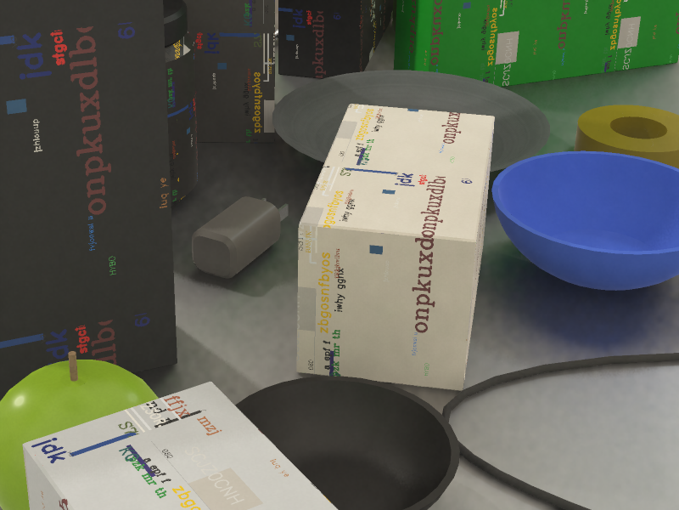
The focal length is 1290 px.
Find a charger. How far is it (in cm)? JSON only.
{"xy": [237, 236], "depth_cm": 59.7}
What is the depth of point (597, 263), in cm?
56.8
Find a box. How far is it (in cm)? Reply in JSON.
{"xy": [395, 247], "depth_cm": 50.2}
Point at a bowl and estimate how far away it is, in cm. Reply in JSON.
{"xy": [593, 217], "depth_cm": 65.4}
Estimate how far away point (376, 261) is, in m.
0.506
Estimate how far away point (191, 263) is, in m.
0.616
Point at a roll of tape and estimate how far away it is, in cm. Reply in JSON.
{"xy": [628, 127], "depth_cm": 74.7}
